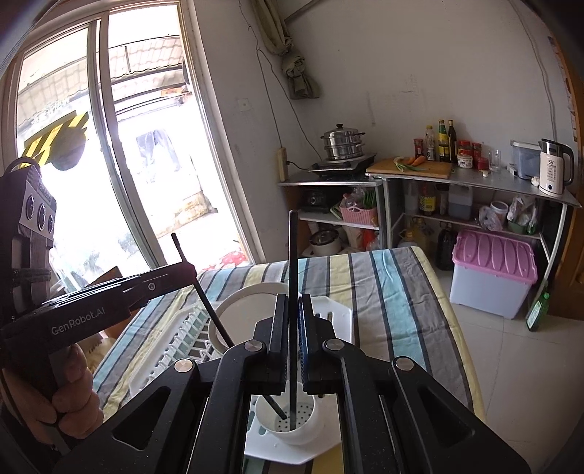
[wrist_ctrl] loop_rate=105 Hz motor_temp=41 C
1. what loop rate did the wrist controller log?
It logged a loop rate of 105 Hz.
2. Measure the straight-line distance from the rack at (175,350) to the striped cloth at (394,284). Give it in mm.
The real-world distance between the rack at (175,350) and the striped cloth at (394,284) is approximately 449 millimetres.
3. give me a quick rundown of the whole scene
It's a room with a table by bright windows, with a striped cloth and a white holder on it. Behind it, a counter along the wall holds a metal pot, a cutting board, bottles and a kettle, with baskets and other items below. Black gripper hardware fills the left side and bottom of the view.
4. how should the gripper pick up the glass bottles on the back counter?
Grip one bottle at a time around the body with gentle force and keep it upright.
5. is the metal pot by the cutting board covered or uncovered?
covered, lid on
